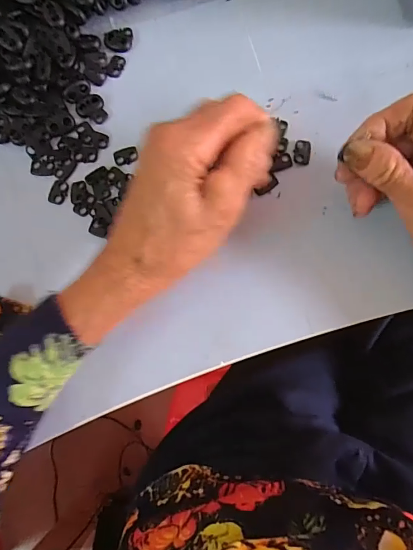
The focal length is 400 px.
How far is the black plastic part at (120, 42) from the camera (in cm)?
31.8
